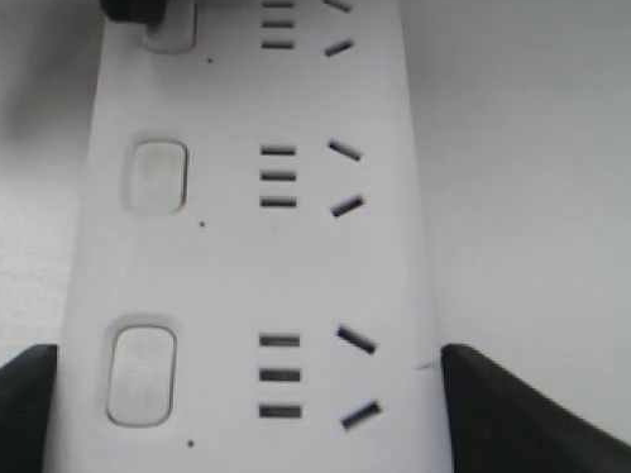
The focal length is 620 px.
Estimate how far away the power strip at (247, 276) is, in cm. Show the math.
True size ≈ 6.9 cm
Opposite edges: (71, 276), (428, 276)
Apparent size = 428 - 71 = 357 px
Distance = focal length · true size / apparent size = 620 · 6.9 / 357 = 12.0 cm
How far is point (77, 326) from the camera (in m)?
0.12
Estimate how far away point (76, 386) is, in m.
0.11
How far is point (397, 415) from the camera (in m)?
0.11
